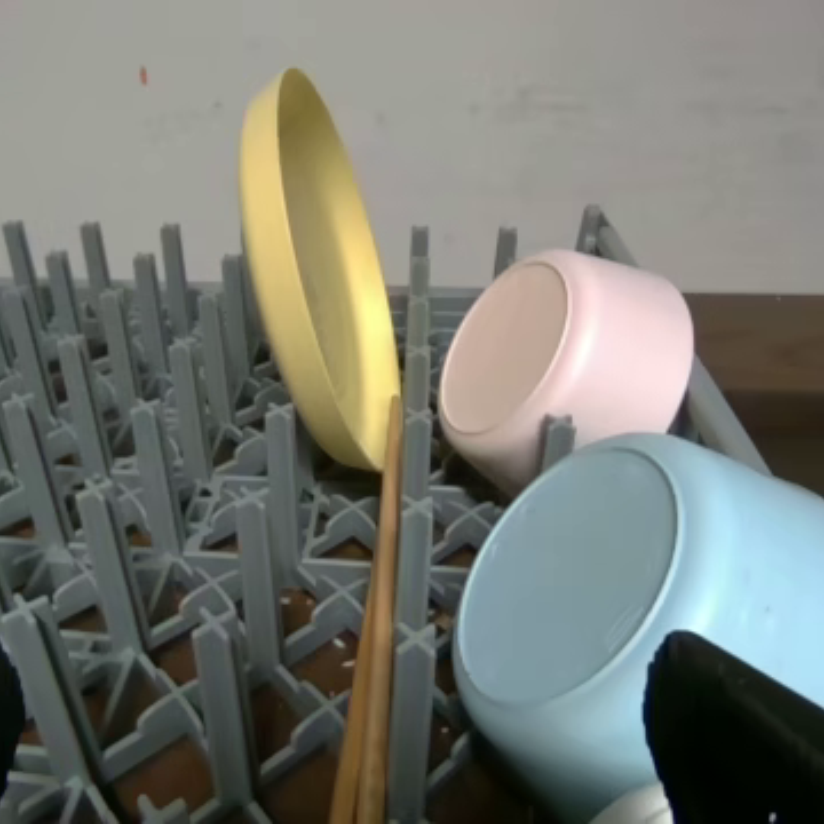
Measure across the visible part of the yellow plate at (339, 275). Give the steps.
Physical span: about 15.7 cm
Opposite edges: (272, 83), (361, 468)
Span in pixels = sqrt((361 - 272)^2 + (468 - 83)^2) = 395 px
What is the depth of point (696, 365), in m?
0.289
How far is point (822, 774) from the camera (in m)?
0.063
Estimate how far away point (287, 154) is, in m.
0.347
